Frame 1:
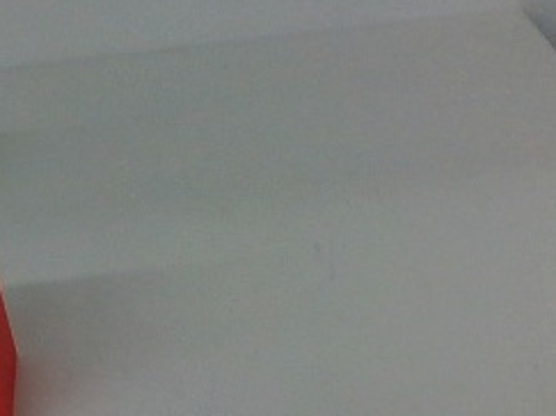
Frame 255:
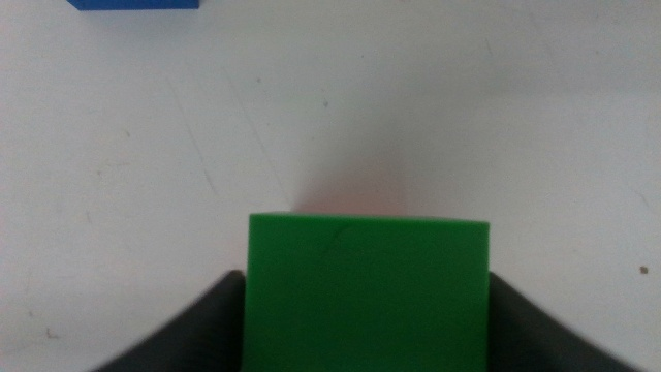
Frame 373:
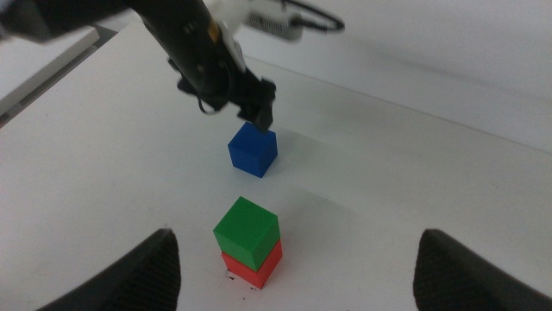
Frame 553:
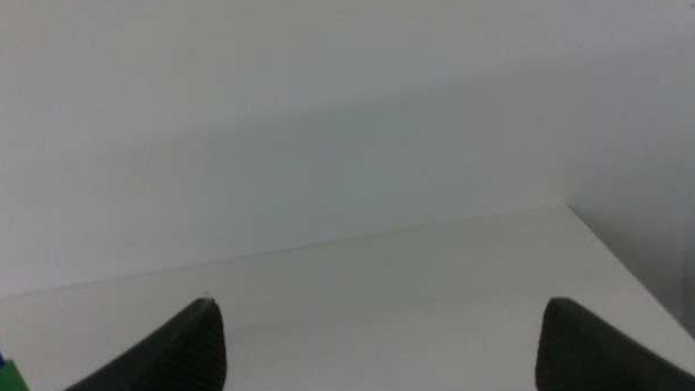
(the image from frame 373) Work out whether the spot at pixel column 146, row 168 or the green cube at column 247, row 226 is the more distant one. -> The spot at pixel column 146, row 168, by depth.
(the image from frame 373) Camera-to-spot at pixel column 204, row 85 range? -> Estimated at 40.0 cm.
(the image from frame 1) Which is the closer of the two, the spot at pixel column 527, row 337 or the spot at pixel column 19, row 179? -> The spot at pixel column 527, row 337 is in front.
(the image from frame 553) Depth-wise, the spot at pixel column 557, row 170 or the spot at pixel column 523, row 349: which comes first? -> Closer: the spot at pixel column 523, row 349
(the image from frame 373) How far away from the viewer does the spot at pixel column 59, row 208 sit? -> Roughly 54.8 cm from the viewpoint.
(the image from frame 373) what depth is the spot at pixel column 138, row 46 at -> 75.6 cm from the camera.
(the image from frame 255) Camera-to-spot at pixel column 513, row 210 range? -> The spot at pixel column 513, row 210 sits about 19.4 cm away.
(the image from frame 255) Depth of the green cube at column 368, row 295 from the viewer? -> The green cube at column 368, row 295 sits about 10.0 cm away.
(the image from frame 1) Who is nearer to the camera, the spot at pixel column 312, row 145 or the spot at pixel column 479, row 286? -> Looks like the spot at pixel column 479, row 286.
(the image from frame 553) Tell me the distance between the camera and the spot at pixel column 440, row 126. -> Around 61.1 cm.
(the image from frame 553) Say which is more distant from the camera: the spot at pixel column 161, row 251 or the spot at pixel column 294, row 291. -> Farther: the spot at pixel column 161, row 251
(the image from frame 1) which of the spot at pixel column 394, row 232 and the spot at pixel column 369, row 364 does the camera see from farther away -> the spot at pixel column 394, row 232
